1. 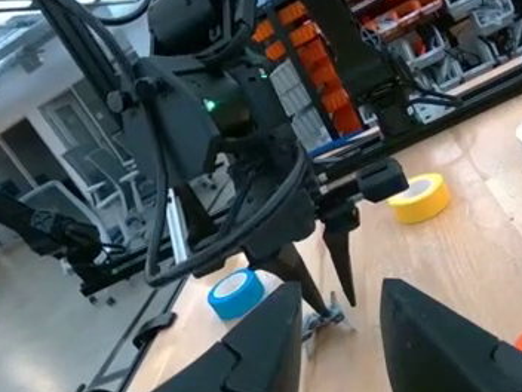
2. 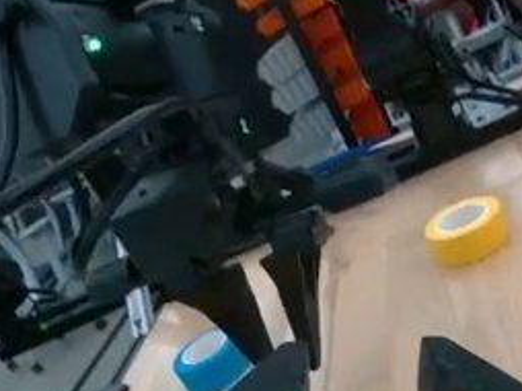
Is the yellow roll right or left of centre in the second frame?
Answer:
right
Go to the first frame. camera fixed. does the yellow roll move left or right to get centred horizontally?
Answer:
left
